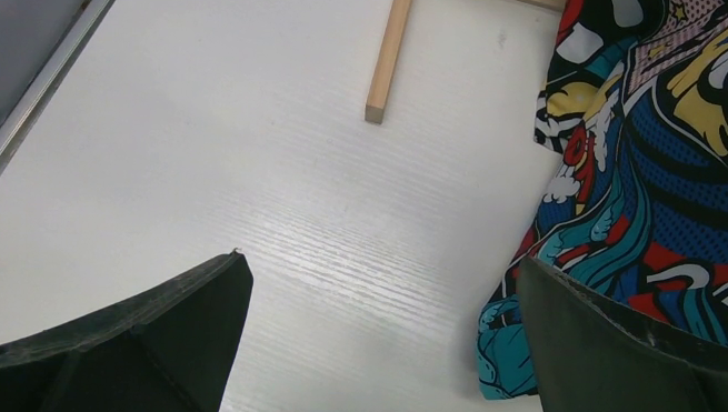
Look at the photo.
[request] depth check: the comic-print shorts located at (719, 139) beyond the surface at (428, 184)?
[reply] No.
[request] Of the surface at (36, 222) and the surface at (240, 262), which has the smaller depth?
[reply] surface at (240, 262)
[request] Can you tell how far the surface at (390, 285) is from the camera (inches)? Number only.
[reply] 12.1
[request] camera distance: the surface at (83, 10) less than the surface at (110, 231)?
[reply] No.
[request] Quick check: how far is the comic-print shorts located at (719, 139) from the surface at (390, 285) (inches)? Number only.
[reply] 7.9
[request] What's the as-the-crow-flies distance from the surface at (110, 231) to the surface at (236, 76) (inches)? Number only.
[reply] 5.1
